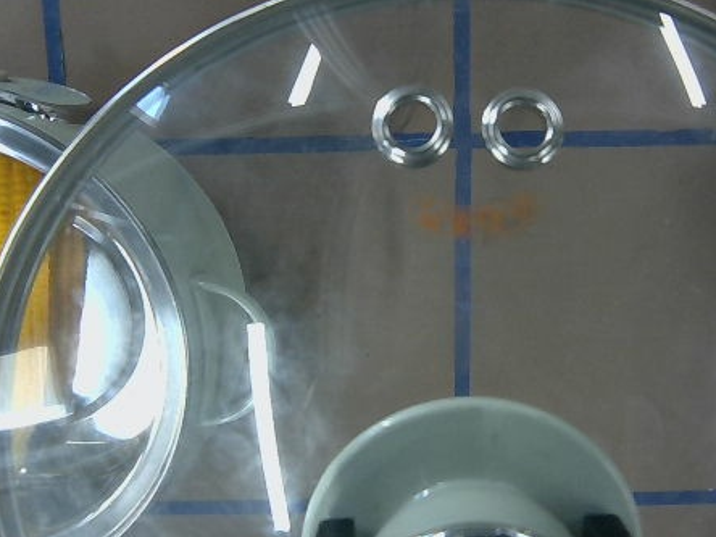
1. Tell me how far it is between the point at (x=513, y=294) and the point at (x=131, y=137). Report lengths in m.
0.322 m
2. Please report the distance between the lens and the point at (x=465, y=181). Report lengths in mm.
455 mm
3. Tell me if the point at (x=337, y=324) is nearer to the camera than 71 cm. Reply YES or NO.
YES
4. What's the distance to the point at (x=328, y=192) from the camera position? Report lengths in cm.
42.8 cm
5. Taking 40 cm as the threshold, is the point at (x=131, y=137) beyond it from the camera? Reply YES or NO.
NO
